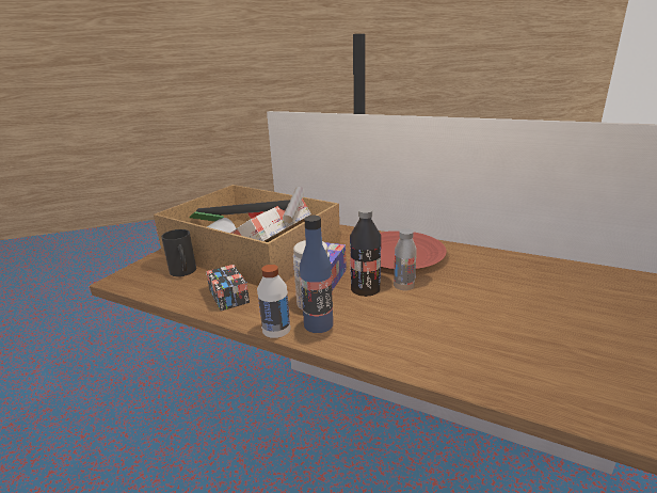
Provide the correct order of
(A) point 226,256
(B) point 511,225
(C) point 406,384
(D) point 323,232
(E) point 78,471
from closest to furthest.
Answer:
(C) point 406,384, (A) point 226,256, (D) point 323,232, (B) point 511,225, (E) point 78,471

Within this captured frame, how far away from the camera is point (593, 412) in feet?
2.09

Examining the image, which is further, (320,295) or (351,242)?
(351,242)

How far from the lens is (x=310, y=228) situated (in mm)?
763

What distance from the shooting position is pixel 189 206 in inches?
48.58

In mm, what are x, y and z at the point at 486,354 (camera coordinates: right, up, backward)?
(283, -194, -764)

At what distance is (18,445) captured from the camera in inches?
69.52

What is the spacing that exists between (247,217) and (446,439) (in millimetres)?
1181

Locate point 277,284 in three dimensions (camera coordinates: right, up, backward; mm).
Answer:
(-95, -71, -798)

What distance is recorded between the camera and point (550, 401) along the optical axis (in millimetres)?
660

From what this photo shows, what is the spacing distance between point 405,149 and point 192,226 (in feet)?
2.43

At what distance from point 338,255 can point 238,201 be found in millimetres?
521

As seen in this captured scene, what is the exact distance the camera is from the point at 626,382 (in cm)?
69.0

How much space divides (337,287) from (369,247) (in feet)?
0.48

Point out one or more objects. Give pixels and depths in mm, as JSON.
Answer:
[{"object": "hammer", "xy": [259, 207], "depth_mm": 1124}, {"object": "bottle", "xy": [316, 280], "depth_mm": 790}, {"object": "mug", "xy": [179, 252], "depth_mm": 1021}]

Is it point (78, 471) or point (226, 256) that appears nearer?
point (226, 256)

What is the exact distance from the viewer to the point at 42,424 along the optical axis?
1.86 meters

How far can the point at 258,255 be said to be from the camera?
3.200 ft
